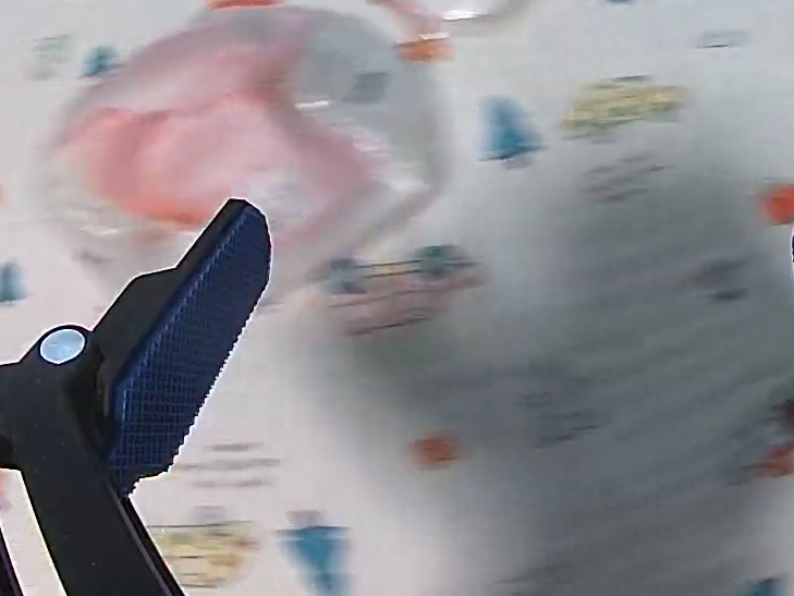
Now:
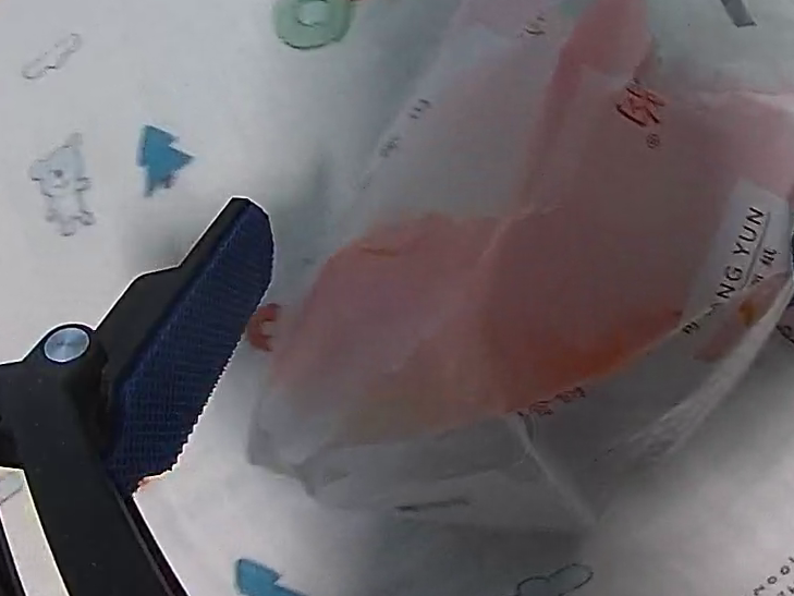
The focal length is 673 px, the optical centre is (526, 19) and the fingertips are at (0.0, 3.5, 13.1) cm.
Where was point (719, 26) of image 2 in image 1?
[343, 97]
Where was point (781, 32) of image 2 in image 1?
[393, 122]
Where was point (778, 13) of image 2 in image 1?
[403, 113]
